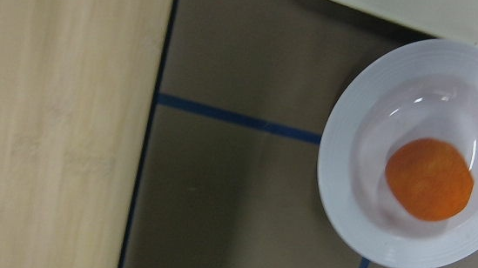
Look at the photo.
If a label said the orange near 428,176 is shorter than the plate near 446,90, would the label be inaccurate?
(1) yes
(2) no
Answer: (2)
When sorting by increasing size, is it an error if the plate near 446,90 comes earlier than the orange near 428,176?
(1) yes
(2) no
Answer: (1)
